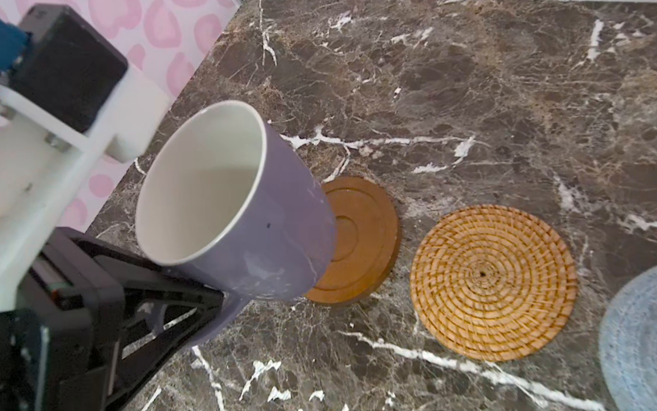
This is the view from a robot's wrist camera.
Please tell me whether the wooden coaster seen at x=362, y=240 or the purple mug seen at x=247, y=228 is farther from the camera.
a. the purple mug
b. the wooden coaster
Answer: b
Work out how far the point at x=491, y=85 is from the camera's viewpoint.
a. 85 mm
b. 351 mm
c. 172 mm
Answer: b
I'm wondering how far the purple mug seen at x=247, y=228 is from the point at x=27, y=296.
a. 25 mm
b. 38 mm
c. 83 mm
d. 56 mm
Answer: c
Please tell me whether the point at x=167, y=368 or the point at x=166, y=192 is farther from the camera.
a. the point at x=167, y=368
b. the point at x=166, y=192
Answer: a
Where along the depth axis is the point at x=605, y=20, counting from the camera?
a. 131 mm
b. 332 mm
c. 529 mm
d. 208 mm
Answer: b
